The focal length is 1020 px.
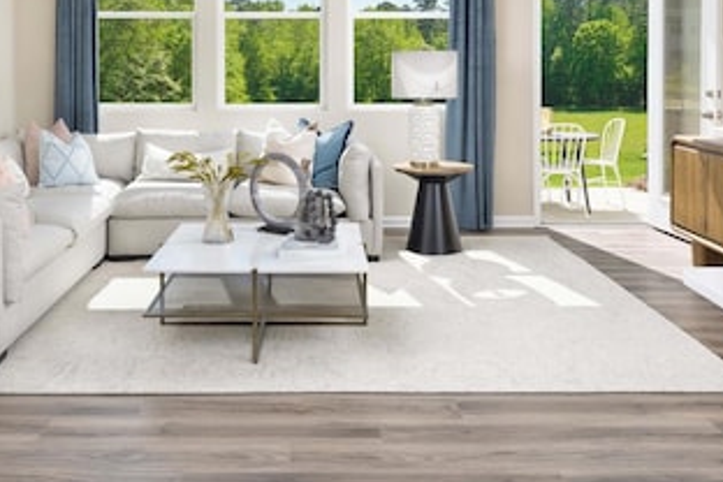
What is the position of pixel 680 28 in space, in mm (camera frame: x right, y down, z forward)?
(2251, -1503, 7288)

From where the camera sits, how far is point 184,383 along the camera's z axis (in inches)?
150

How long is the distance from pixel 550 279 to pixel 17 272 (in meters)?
3.07

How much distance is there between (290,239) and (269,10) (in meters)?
3.40

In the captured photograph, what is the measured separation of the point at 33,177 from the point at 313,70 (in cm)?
231

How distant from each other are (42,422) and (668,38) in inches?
222

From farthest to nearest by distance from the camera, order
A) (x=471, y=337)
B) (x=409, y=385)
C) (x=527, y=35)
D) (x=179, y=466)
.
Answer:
(x=527, y=35) → (x=471, y=337) → (x=409, y=385) → (x=179, y=466)

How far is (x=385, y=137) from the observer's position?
308 inches

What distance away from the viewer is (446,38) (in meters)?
7.81

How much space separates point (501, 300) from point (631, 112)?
5644 millimetres

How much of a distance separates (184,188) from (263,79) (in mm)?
1619

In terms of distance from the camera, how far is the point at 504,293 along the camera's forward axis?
217 inches

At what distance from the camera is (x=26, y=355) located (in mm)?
4150

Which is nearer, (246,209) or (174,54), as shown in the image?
(246,209)

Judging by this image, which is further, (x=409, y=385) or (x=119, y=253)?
(x=119, y=253)

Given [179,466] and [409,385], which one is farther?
[409,385]

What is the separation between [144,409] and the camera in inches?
139

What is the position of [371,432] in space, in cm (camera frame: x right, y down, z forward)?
(3, 62, 330)

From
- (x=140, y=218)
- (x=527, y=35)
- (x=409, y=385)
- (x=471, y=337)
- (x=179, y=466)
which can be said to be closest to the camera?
(x=179, y=466)

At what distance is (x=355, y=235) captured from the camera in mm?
5204

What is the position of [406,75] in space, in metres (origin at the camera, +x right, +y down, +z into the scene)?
(0.30, -1.12, 6.89)

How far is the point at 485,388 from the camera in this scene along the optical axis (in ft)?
12.5

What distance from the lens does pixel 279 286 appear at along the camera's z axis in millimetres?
5509
